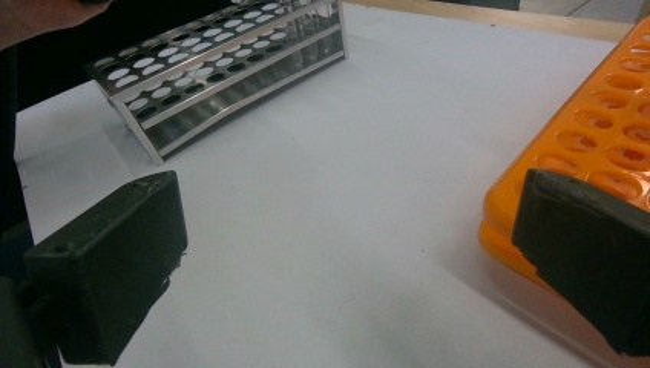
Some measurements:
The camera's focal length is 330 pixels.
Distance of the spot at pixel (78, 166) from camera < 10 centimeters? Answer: No.
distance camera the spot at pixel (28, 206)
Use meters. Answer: ~0.296 meters.
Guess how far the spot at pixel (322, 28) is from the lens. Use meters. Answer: ~0.360 meters.
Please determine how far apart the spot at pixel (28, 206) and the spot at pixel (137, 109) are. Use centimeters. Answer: ~13.4 centimeters.
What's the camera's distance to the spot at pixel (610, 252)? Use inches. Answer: ~2.4 inches.
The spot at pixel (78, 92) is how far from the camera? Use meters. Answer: ~0.466 meters.
